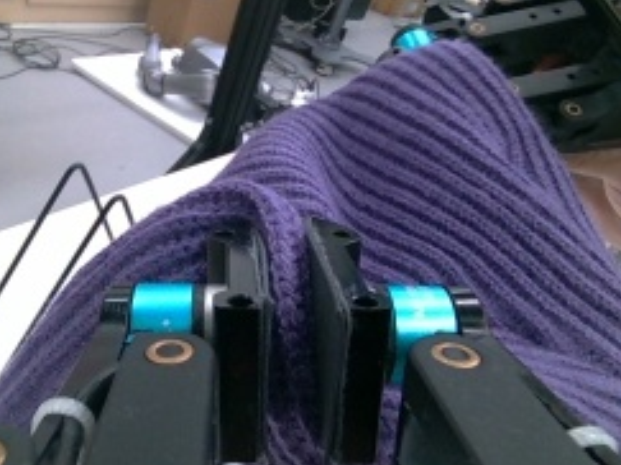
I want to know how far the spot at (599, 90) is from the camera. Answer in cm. It's roughly 22 cm from the lens.
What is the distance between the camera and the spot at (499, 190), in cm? About 15 cm.
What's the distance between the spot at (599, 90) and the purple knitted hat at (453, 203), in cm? About 10 cm, straight-line.
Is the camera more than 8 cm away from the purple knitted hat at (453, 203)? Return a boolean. true
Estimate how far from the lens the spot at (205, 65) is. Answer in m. Roughly 2.24 m from the viewpoint.
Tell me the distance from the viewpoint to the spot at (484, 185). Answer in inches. Its depth is about 6 in.
